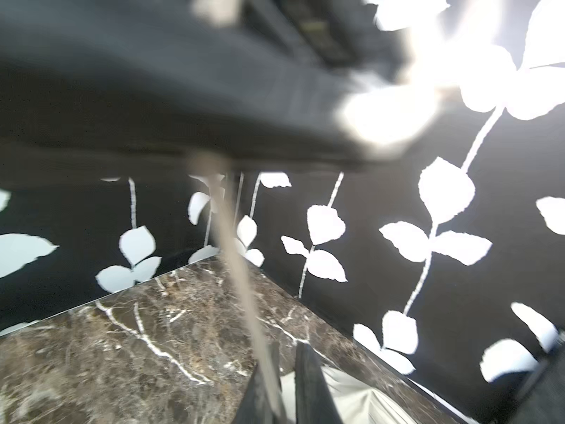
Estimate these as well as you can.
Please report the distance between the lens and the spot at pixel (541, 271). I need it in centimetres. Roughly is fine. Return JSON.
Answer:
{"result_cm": 36}
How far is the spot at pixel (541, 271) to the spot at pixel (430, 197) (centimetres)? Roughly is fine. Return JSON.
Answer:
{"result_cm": 18}
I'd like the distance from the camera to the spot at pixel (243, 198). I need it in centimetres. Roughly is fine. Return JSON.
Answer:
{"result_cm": 72}
